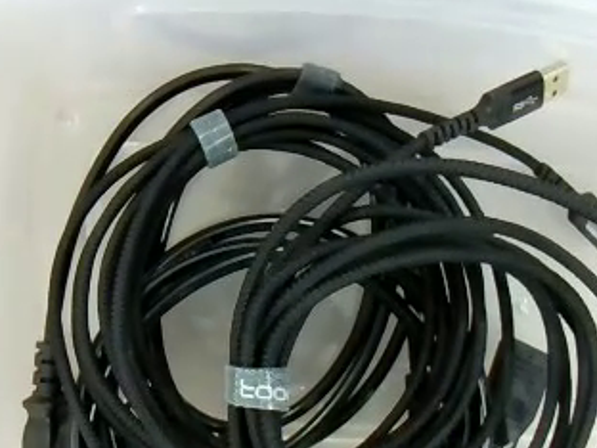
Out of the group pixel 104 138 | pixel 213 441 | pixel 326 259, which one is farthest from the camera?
pixel 104 138

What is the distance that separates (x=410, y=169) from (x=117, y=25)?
0.10 m

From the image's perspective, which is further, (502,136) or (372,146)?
(502,136)

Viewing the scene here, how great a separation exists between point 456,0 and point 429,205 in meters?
0.07

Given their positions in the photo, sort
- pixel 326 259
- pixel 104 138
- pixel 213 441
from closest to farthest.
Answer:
pixel 326 259
pixel 213 441
pixel 104 138

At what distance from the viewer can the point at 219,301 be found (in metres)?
0.26

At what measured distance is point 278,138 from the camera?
8.90 inches

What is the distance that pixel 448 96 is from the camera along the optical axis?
0.26 m

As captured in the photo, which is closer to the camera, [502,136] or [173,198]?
[173,198]

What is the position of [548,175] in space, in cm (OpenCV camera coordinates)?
(9.1, -1.9, 24.3)

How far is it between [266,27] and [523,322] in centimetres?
15.4

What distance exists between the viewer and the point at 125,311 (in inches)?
8.30

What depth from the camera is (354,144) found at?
229 millimetres

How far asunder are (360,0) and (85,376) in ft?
0.46

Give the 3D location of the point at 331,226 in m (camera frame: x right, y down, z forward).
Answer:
(0.010, 0.001, 0.198)

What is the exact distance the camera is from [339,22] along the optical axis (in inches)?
8.06

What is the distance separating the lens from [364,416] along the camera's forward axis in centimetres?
26.9

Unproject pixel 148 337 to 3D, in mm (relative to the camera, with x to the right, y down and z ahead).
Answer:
(-51, 38, 227)

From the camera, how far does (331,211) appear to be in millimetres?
195

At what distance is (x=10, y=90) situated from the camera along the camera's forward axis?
0.746 feet

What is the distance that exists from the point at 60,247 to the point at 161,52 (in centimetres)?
7.5

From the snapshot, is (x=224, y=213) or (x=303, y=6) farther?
(x=224, y=213)

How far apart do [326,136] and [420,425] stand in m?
0.10
